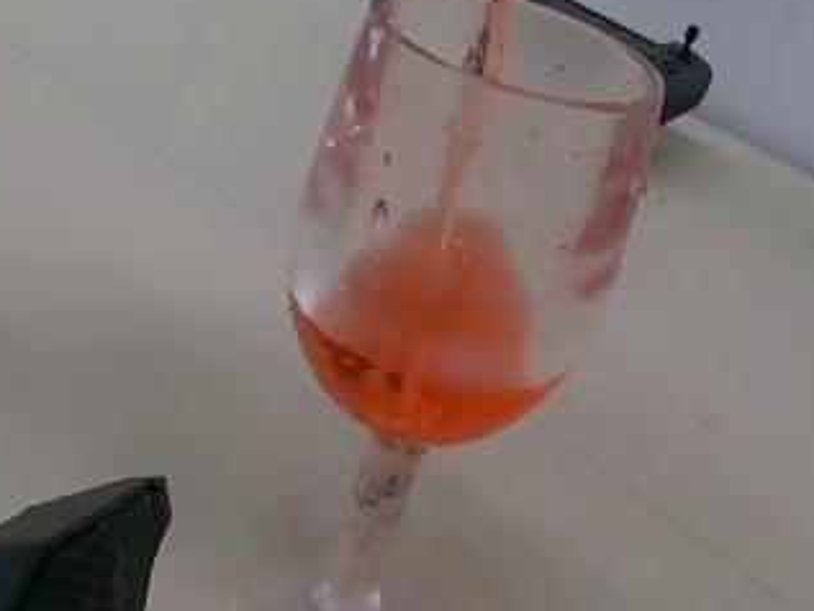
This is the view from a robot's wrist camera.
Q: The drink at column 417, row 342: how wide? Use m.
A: ~0.05 meters
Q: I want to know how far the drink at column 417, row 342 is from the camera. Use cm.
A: ~20 centimeters
